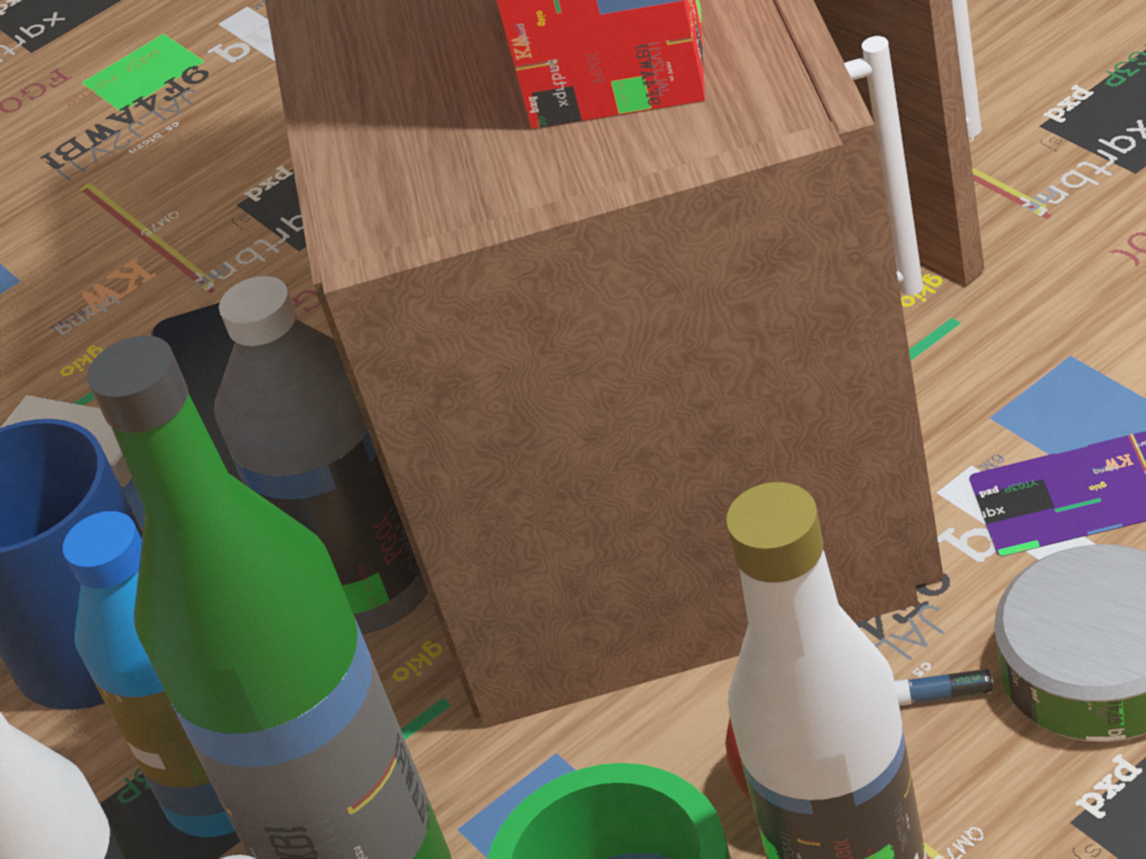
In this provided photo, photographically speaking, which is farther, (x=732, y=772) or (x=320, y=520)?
(x=320, y=520)

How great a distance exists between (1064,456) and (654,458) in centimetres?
23.3

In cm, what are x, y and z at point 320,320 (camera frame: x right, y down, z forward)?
(-13.6, -5.9, 129.2)

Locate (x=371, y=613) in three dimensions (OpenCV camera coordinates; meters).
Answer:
(-0.093, 0.085, 1.110)

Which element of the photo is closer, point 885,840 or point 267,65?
point 885,840

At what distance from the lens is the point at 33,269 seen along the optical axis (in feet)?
4.525

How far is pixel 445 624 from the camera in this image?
40.37 inches

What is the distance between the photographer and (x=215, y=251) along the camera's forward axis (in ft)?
4.447

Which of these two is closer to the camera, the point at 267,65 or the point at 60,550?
the point at 60,550

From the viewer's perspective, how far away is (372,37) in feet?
3.299

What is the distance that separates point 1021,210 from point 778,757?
48.2 centimetres

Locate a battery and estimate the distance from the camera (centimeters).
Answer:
[944,686], 101.3 centimeters

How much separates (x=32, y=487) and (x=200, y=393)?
14.4 cm

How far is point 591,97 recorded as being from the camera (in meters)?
0.924

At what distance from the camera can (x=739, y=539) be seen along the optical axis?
79.2 centimetres

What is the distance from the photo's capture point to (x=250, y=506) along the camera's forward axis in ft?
2.814

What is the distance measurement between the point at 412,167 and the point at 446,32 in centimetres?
8.9

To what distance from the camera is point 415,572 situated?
111.6 cm
